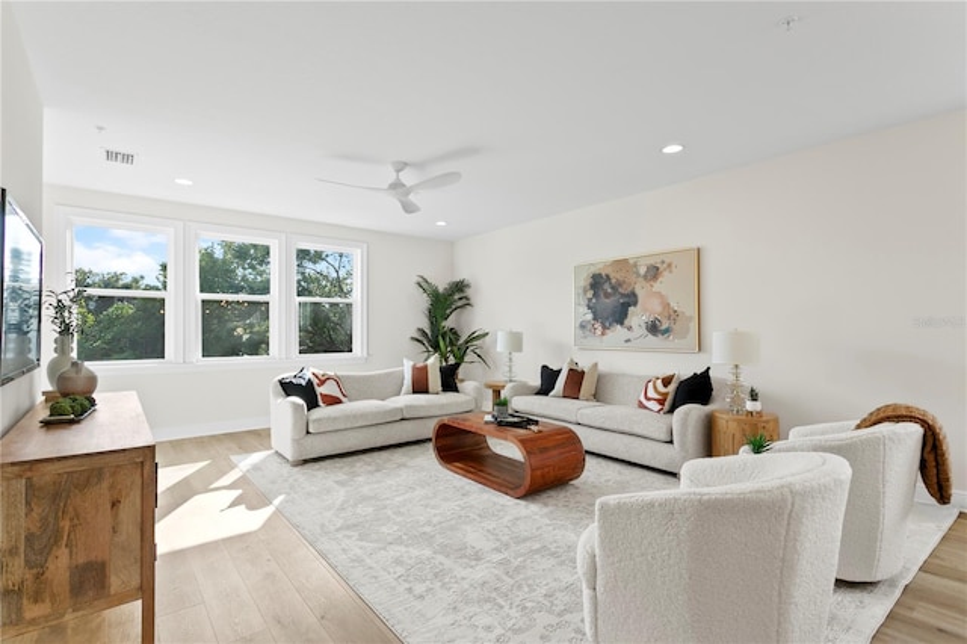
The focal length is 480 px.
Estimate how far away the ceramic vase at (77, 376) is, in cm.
265.0
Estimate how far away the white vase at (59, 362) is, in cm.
269.7
